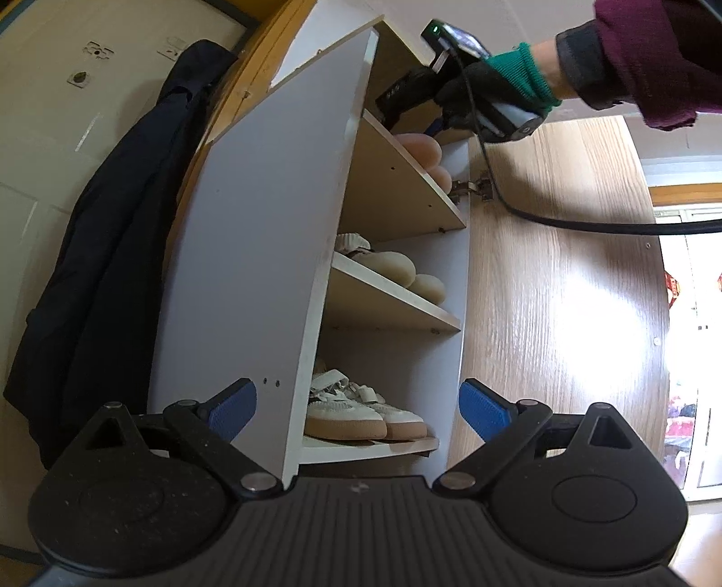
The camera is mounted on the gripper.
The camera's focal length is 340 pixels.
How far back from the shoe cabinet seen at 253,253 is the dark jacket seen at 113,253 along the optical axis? 92 mm
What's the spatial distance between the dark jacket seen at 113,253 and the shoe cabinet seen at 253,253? 294 mm
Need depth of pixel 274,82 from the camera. 753 mm
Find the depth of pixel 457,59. 294 mm
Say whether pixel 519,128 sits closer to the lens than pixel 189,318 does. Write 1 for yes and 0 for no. 1
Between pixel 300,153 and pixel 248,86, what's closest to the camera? pixel 300,153
